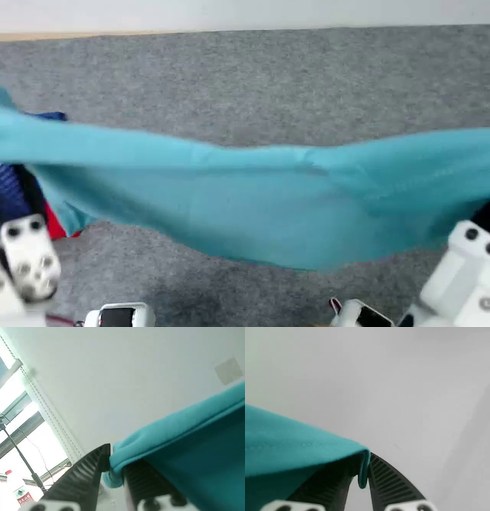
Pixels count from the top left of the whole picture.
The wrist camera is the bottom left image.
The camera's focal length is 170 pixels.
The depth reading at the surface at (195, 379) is 560 mm.
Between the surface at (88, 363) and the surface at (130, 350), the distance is 163 mm.
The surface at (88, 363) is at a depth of 654 mm.
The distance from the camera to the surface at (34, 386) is 715 mm.
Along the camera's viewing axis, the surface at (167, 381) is 585 mm out.
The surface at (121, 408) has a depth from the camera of 633 mm.
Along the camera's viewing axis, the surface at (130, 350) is 612 mm out.
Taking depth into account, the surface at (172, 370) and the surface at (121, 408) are 220 mm apart.
